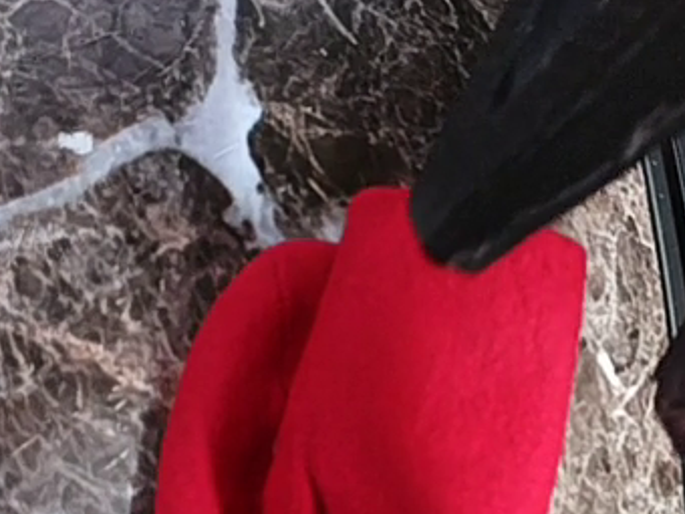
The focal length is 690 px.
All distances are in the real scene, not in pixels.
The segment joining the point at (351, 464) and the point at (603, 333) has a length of 88 mm.
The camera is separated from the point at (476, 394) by 75 mm.
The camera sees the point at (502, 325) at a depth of 79 mm.
